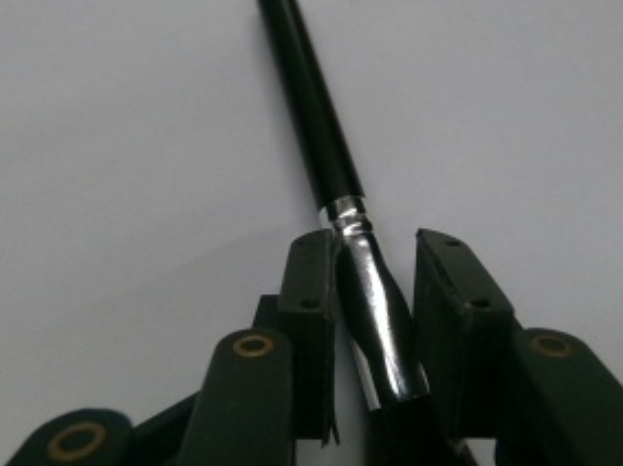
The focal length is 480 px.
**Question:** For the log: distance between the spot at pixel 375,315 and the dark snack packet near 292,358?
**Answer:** I don't see the dark snack packet anywhere in the frame.

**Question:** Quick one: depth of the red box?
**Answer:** I can't see the red box here.

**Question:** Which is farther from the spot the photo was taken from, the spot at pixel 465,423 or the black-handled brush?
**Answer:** the black-handled brush

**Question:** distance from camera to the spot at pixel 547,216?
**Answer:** 12.0 cm

